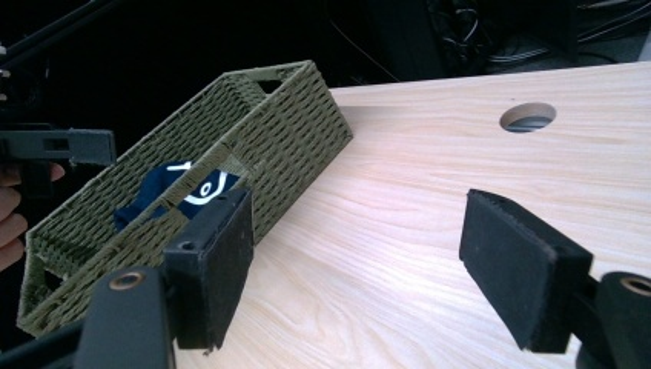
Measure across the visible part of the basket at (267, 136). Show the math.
True size ≈ 37.5 cm
Edges: (25, 330), (326, 89)
Size in the image = √((326 - 25)² + (330 - 89)²) = 386 px
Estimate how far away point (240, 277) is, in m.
0.089
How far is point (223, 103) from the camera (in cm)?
59.8
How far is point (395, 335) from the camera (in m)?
0.243
